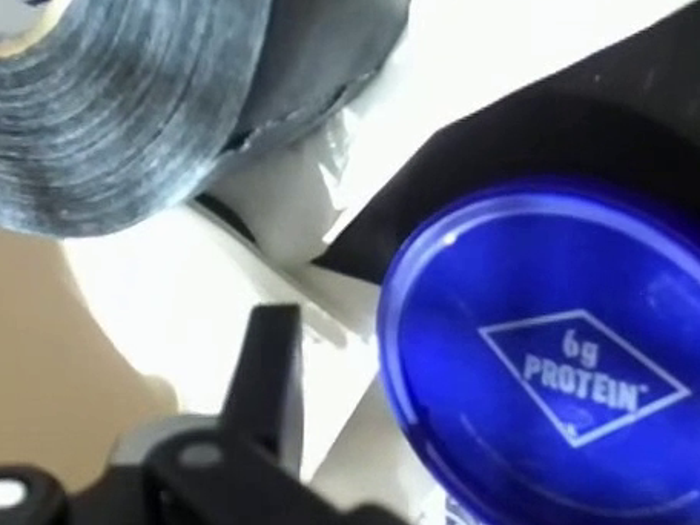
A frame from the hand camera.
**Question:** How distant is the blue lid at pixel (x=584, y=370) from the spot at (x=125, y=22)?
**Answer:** The distance is about 4.4 inches.

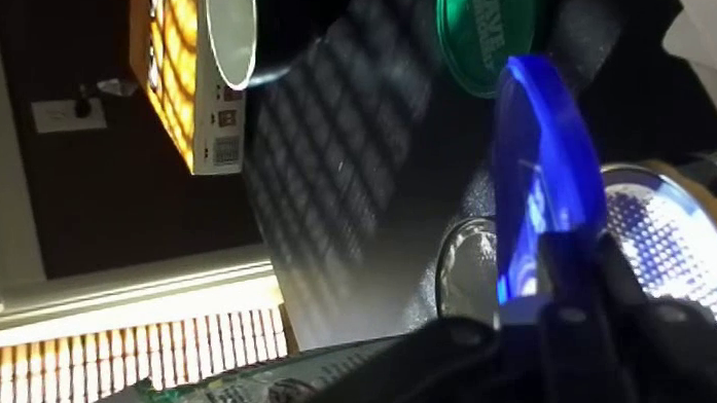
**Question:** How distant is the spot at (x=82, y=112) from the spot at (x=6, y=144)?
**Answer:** The distance is about 5.4 inches.

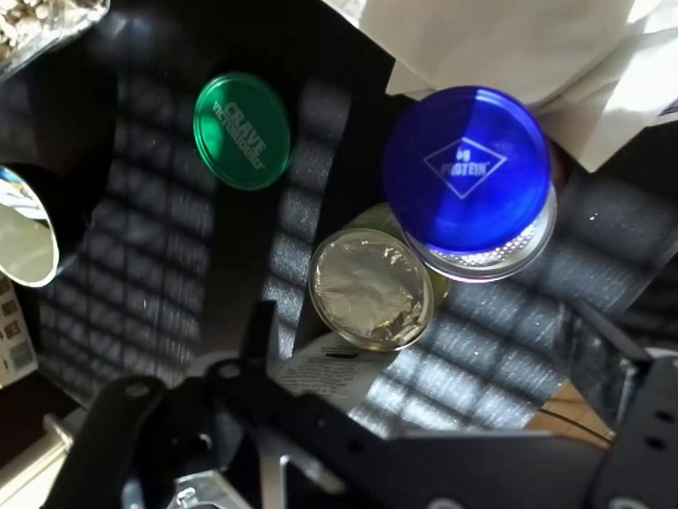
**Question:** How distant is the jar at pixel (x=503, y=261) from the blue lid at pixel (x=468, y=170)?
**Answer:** The distance is about 3.4 inches.

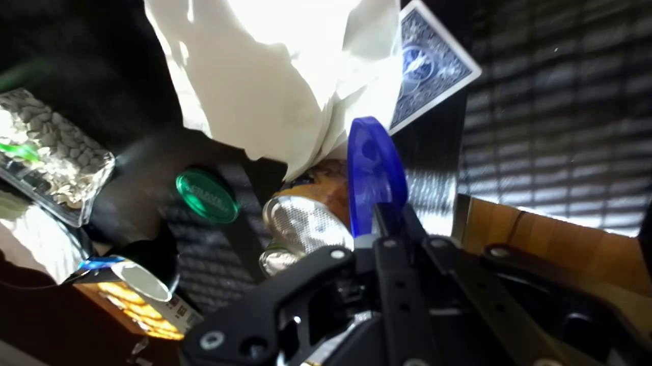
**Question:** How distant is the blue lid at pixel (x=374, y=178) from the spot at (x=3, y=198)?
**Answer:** The distance is about 30.7 inches.

